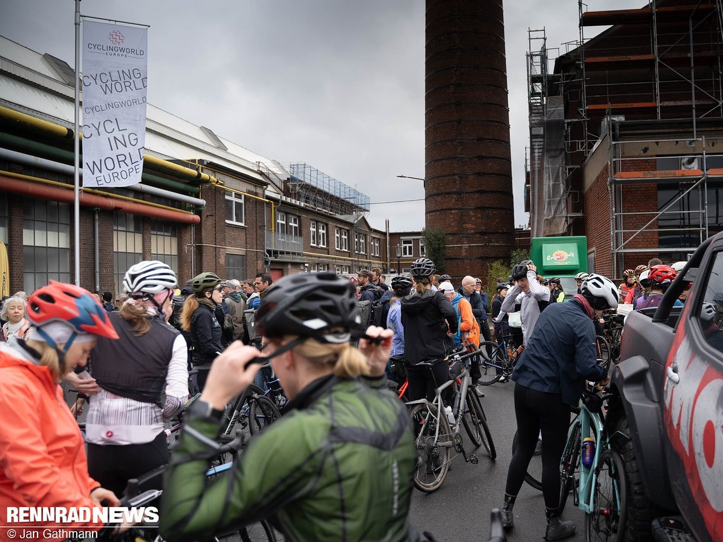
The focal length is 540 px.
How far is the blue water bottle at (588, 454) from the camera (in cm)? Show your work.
Opposite edges: (588, 436), (587, 468)
Physical size ~ 21.4 cm
Apparent size = sqrt((588 - 587)**2 + (468 - 436)**2) = 32 px
Distance = focal length * physical size / apparent size = 540 * 21.4 / 32 = 361.1 cm
